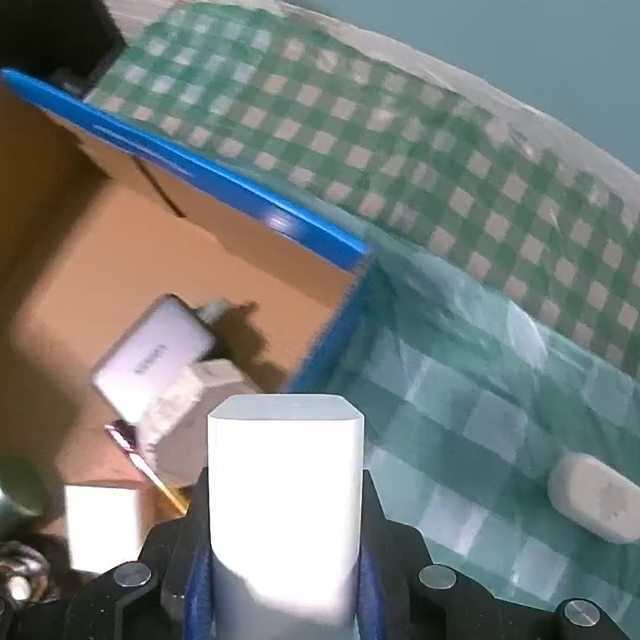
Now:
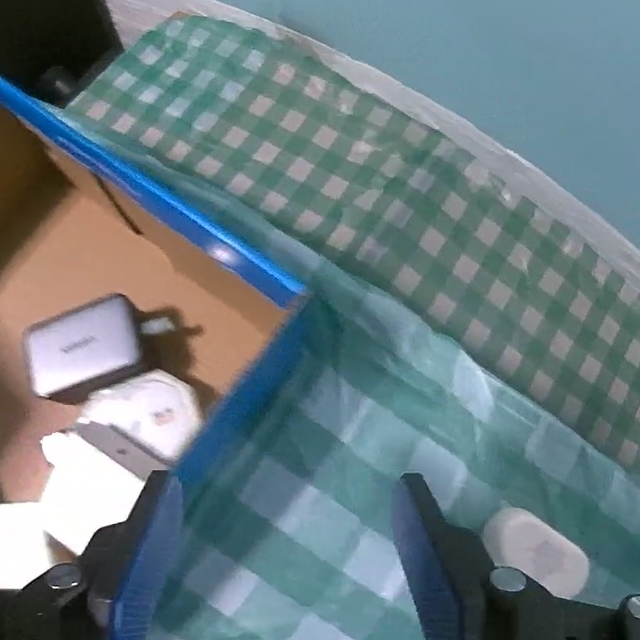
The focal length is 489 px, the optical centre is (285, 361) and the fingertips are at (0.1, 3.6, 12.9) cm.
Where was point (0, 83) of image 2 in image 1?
[26, 81]
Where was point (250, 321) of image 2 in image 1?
[303, 291]
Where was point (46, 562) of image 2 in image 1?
[134, 545]
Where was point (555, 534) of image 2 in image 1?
[618, 476]
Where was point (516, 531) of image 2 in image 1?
[582, 475]
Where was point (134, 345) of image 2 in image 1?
[192, 327]
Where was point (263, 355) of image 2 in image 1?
[336, 318]
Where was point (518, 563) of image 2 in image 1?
[586, 510]
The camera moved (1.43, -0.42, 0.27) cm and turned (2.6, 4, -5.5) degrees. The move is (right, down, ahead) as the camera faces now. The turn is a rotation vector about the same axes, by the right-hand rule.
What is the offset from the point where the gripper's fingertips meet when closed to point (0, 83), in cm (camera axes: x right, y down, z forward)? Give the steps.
Match in image 1: (26, 81)
Lens distortion: too large to triangulate
Depth ≈ 19.0 cm
Right of the camera ≈ -14.7 cm
Down from the camera ≈ -14.4 cm
Offset = (right, down, depth) - fingertips = (-14.7, -14.4, 19.0) - (0.1, 3.6, 12.9) = (-14.8, -18.0, 6.1) cm
Is that point where the fingertips would close? no
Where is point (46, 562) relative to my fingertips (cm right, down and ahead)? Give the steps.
Match in image 1: (134, 545)
Lens distortion: too large to triangulate
Depth ≈ 22.6 cm
Right of the camera ≈ -13.0 cm
Down from the camera ≈ 10.9 cm
Offset = (right, down, depth) - fingertips = (-13.0, 10.9, 22.6) - (0.1, 3.6, 12.9) = (-13.1, 7.3, 9.7) cm
Is that point where the fingertips would close? no
